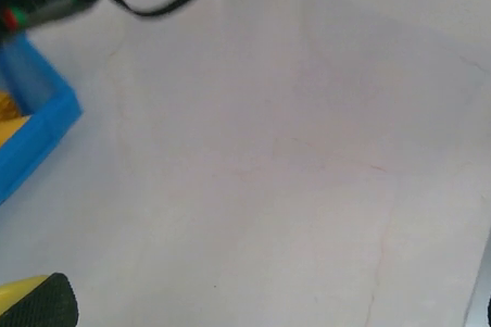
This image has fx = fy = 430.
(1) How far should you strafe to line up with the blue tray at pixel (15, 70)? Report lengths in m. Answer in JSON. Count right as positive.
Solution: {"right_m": -0.247}
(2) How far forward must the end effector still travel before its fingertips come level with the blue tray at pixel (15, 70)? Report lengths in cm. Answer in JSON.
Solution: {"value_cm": 31.7}
